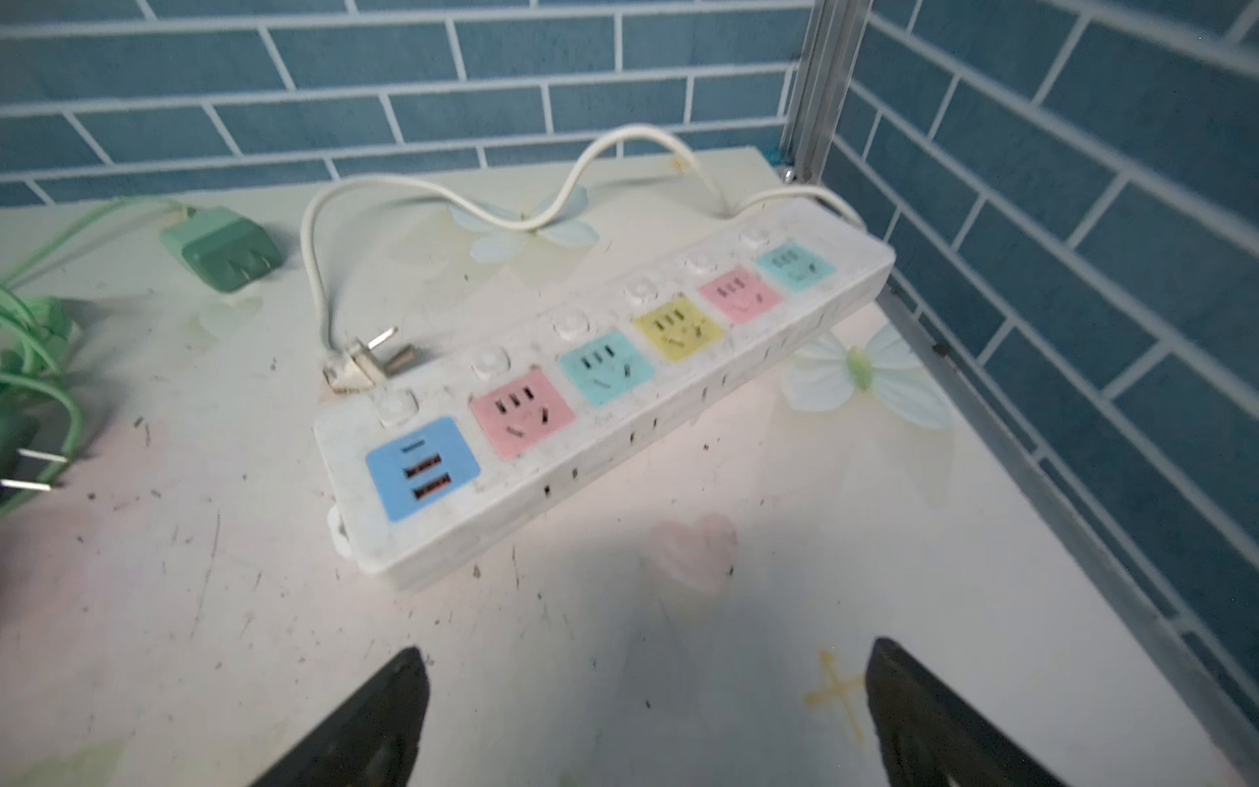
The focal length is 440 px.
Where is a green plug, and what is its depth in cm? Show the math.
Pixel: (216, 241)
Endpoints: (194, 210), (247, 283)
Size in pixels = √((247 − 194)² + (283 − 210)²) = 90 px
Actual size ≈ 5.3 cm
Depth = focal length × actual size / size in pixels = 440 × 5.3 / 90 = 25.9 cm
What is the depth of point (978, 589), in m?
0.179
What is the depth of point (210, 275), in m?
0.262
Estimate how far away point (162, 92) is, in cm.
32.4
